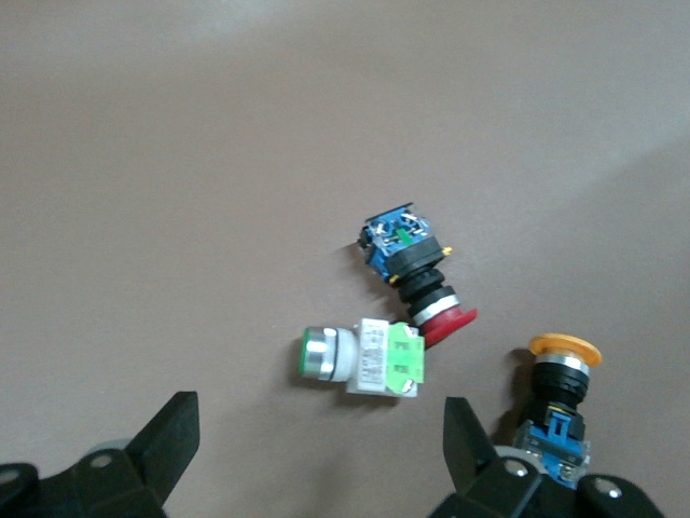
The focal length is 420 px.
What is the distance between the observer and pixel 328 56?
31.1 centimetres

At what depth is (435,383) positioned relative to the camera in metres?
0.24

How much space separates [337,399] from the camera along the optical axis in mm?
228

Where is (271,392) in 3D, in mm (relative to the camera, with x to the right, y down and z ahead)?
(-41, 68, 222)

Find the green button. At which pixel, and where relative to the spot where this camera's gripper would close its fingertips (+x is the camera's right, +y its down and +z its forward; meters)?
(361, 358), offset (0.017, -0.015, 0.045)

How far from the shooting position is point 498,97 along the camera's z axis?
33.3 cm

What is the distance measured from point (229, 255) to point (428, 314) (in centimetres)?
11.9

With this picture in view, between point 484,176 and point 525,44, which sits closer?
point 484,176

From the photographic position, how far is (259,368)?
0.23 m

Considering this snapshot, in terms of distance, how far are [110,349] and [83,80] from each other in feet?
0.57

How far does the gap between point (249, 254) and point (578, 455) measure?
0.20 meters

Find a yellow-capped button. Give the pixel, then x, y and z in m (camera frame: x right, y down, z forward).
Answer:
(559, 394), at (0.112, 0.069, 0.220)

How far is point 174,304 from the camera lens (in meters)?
0.23

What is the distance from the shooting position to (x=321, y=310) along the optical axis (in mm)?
243

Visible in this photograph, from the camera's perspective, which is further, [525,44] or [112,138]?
[525,44]

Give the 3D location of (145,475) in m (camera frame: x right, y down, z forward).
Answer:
(-0.055, 0.057, 0.112)

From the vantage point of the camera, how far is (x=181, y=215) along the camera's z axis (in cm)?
24.6

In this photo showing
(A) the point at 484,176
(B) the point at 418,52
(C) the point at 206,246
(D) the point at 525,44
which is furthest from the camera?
(D) the point at 525,44

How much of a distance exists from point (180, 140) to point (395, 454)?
22.6cm
